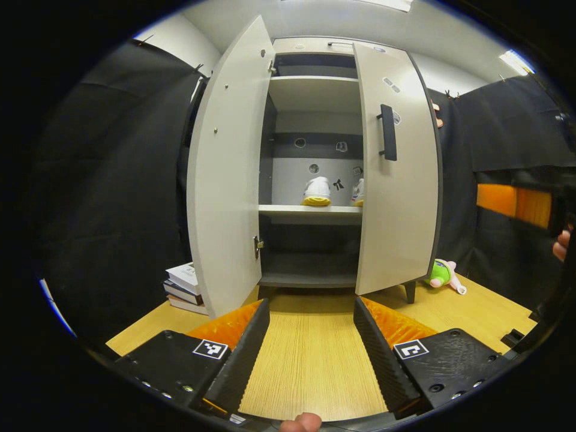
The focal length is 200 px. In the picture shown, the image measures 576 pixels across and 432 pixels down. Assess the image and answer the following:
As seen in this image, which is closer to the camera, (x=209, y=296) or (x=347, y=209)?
(x=209, y=296)

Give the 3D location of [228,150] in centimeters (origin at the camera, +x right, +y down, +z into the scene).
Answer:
(-9.9, -11.8, 28.2)

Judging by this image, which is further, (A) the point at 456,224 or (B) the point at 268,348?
(A) the point at 456,224

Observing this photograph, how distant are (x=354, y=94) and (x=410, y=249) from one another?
0.56 metres

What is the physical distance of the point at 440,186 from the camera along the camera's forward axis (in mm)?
385

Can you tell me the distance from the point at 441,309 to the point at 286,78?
2.908 feet

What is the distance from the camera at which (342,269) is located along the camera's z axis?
505 millimetres

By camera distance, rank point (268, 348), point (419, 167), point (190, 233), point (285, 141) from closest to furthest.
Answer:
point (190, 233)
point (268, 348)
point (419, 167)
point (285, 141)

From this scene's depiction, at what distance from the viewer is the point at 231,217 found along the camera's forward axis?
1.023ft

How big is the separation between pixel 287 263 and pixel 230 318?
0.46 metres

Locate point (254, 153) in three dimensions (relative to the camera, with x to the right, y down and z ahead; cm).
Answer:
(-7.9, -15.8, 40.5)

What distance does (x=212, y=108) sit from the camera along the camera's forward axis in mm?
208

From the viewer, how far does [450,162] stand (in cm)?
75.3

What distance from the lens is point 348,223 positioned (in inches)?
26.39

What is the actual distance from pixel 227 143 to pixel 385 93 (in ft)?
1.29

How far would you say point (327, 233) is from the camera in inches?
26.97

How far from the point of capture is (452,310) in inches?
12.90

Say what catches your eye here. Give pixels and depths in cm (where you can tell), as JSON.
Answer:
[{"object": "shoe cabinet", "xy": [313, 174]}, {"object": "plush toy", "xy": [442, 273], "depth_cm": 44.3}]
